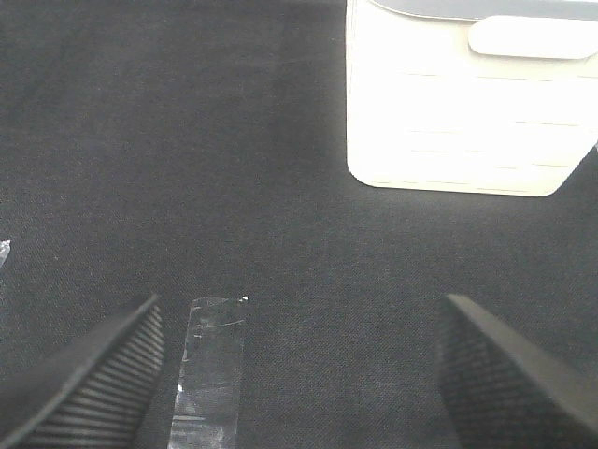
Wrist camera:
camera range to pixel (21, 229):
17 inches
viewer distance to pixel (19, 28):
25 inches
the smooth white box at (448, 121) depth from viewpoint:
15 inches
pixel (448, 429) to pixel (506, 383) depth separation:
10 inches
viewer distance to pixel (483, 296):
16 inches
